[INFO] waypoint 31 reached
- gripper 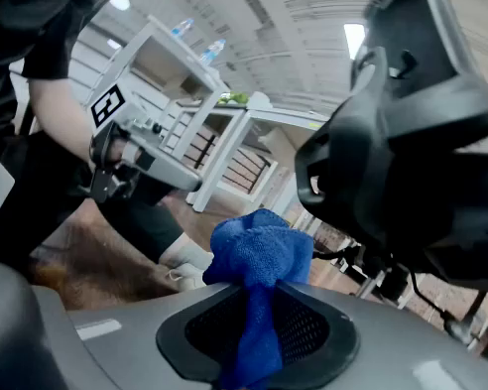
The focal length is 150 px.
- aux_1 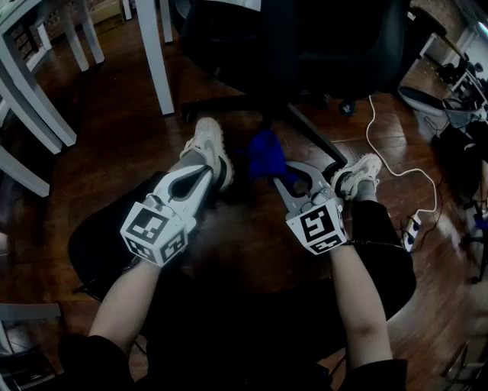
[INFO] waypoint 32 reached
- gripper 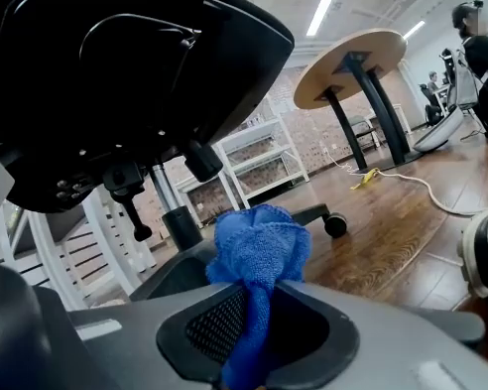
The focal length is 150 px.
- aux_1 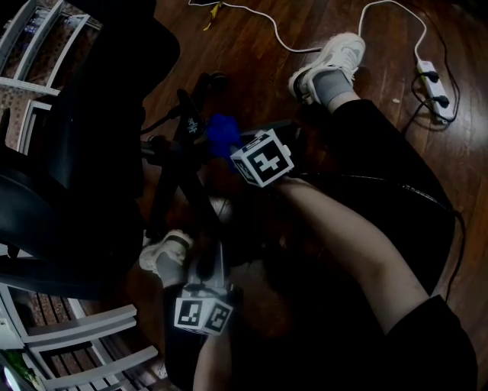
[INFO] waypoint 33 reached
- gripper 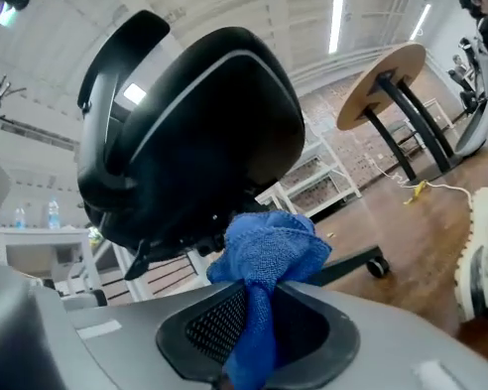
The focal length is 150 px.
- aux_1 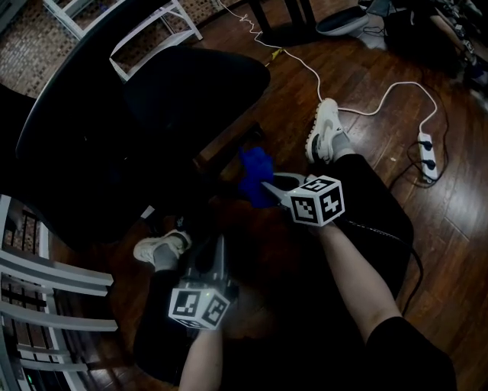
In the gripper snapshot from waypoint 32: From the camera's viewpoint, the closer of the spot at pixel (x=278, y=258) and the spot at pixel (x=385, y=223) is the spot at pixel (x=278, y=258).
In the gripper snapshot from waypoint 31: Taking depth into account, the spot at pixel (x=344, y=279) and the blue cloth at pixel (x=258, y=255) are 175.6 centimetres apart.
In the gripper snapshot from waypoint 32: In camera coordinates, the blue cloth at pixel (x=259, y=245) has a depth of 10.5 centimetres.
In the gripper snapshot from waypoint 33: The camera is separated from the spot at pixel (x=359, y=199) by 163.5 centimetres.
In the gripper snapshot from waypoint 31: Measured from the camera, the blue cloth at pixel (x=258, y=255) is 10.5 centimetres away.
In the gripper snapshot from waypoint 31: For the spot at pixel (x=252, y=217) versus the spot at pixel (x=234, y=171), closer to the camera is the spot at pixel (x=252, y=217).
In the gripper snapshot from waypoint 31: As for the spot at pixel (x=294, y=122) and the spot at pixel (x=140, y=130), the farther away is the spot at pixel (x=294, y=122).
